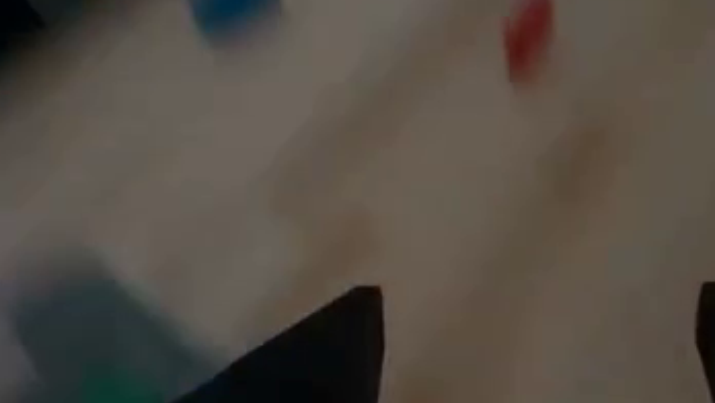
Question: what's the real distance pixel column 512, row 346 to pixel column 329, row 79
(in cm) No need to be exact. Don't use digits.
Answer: Twenty-one centimetres

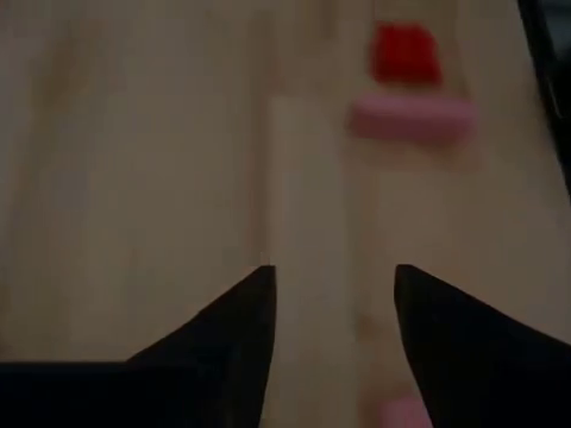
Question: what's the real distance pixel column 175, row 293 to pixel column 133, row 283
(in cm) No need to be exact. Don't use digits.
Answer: Two centimetres

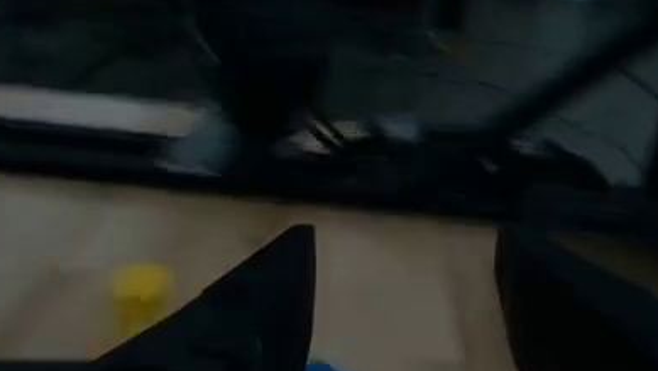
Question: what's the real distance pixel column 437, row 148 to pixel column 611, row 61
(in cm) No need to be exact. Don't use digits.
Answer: Seventeen centimetres

